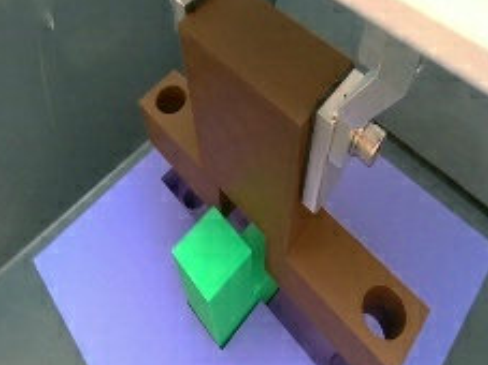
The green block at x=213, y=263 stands 108 mm high.
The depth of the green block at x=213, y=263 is 169 mm.
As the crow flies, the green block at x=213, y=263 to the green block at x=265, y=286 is 53 mm.
